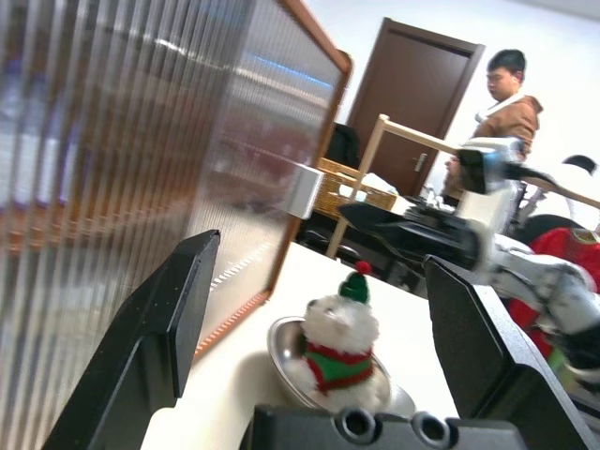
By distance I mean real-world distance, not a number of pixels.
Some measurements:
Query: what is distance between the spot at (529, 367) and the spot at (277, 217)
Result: Around 0.36m
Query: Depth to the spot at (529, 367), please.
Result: Around 0.07m
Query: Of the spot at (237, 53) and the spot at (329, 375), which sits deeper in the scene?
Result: The spot at (329, 375)
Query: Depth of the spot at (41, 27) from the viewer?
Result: Around 0.11m
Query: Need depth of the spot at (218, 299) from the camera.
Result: Around 0.36m
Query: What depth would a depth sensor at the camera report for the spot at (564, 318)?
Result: Around 0.36m
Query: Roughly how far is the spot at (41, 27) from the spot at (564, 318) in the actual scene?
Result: Around 0.44m
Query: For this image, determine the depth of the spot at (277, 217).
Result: Around 0.42m
